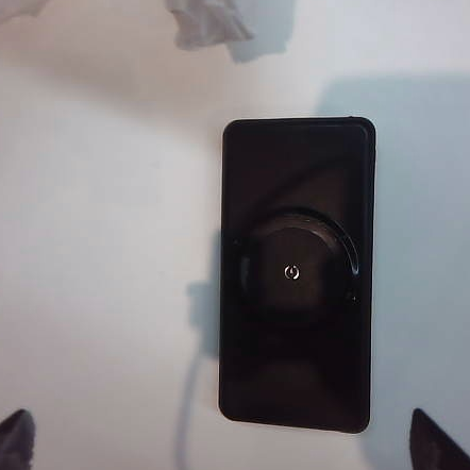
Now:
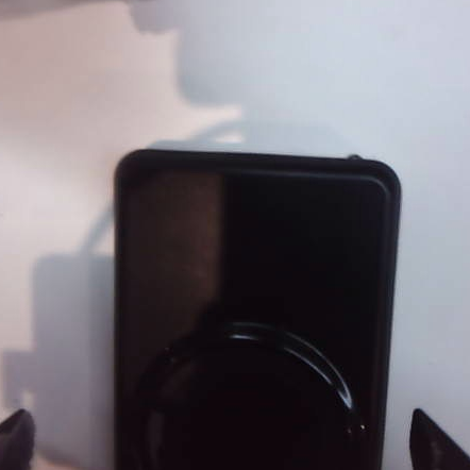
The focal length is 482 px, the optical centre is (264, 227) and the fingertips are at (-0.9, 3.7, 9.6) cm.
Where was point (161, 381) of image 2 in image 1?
[247, 240]
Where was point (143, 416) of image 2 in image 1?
[237, 261]
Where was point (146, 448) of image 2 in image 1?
[239, 279]
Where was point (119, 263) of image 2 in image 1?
[225, 177]
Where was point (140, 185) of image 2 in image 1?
[237, 137]
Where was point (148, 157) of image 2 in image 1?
[240, 124]
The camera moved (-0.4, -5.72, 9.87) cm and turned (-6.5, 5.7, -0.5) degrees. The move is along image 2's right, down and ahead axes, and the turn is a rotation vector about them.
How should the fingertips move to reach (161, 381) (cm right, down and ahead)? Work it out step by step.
In image 1: (247, 240)
Lens distortion: small
Corrected for the turn = (247, 240) rotated by (6.5, -5.7, 0.5) degrees = (199, 185)
Parallax in y = 185 - 381 = -196 px
Pixels from centre = 185 - 227 = -42 px
Depth = (focal length · move down - pixels from centre · move ahead) / parallax = (482 · (-5.72) - (-42) · 9.87) / (-196) = (-2757.04 - (-414.54)) / (-196) = -2342.5 / (-196) = 12.0 cm
Right of the camera = (x - centre x) · depth / focal length = (161 - 264) · 12.0 / 482 = -2.6 cm
Down from the camera = (y - centre y) · depth / focal length = (381 - 227) · 12.0 / 482 = 3.8 cm
Offset = (right, down, depth) - fingertips = (-2.6, 3.8, 12.0) - (-0.9, 3.7, 9.6) = (-1.7, 0.1, 2.4) cm
Between the fingers? no
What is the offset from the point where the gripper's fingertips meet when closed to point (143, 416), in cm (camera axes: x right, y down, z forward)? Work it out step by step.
In image 1: (237, 261)
Lens distortion: small
Corrected for the turn = (237, 261) rotated by (6.5, -5.7, 0.5) degrees = (188, 206)
Parallax in y = 206 - 416 = -210 px
Pixels from centre = 206 - 227 = -21 px
Depth = (focal length · move down - pixels from centre · move ahead) / parallax = (482 · (-5.72) - (-21) · 9.87) / (-210) = (-2757.04 - (-207.27)) / (-210) = -2549.77 / (-210) = 12.1 cm
Right of the camera = (x - centre x) · depth / focal length = (143 - 264) · 12.1 / 482 = -3.0 cm
Down from the camera = (y - centre y) · depth / focal length = (416 - 227) · 12.1 / 482 = 4.7 cm
Offset = (right, down, depth) - fingertips = (-3.0, 4.7, 12.1) - (-0.9, 3.7, 9.6) = (-2.1, 1.0, 2.5) cm
Between the fingers? no
